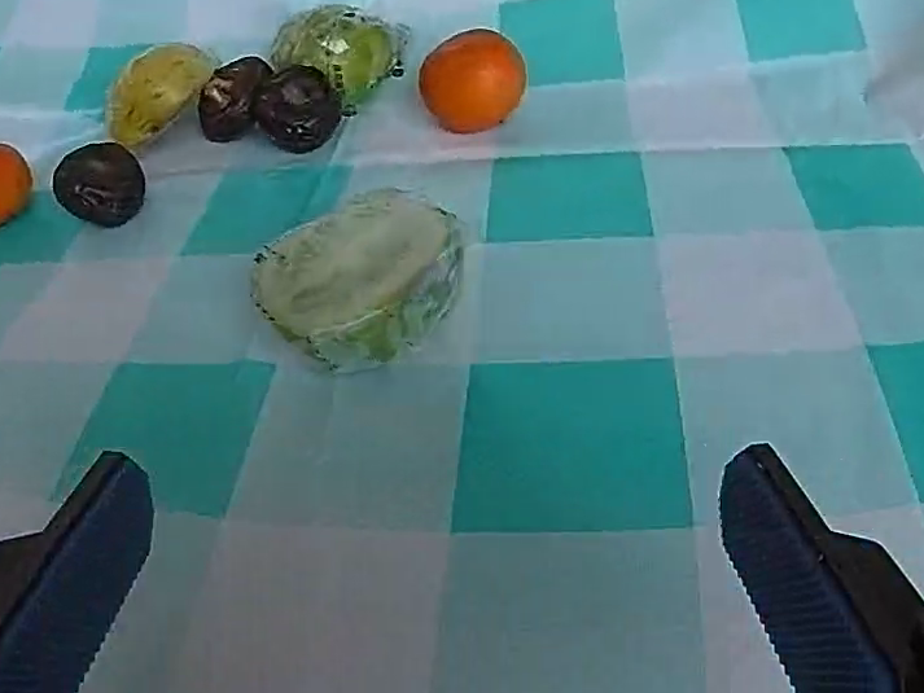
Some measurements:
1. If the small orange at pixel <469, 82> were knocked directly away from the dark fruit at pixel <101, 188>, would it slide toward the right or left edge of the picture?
Right
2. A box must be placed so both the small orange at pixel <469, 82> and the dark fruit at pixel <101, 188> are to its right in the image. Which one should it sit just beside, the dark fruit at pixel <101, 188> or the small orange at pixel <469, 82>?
The dark fruit
